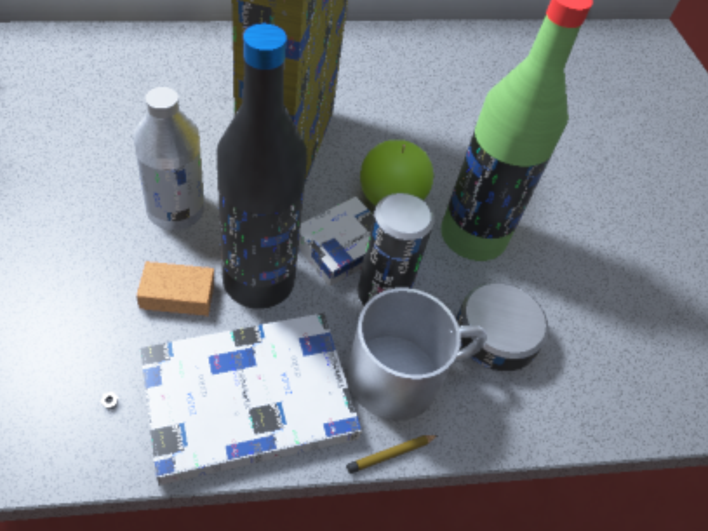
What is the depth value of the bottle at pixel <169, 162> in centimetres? Maybe 65.3 cm.
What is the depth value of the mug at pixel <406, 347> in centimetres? Maybe 68.6 cm.
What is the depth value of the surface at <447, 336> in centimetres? Maybe 63.0 cm.
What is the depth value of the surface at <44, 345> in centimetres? Maybe 64.1 cm.
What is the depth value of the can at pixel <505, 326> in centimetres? Maybe 67.8 cm.
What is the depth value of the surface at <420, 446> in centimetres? Maybe 62.8 cm.
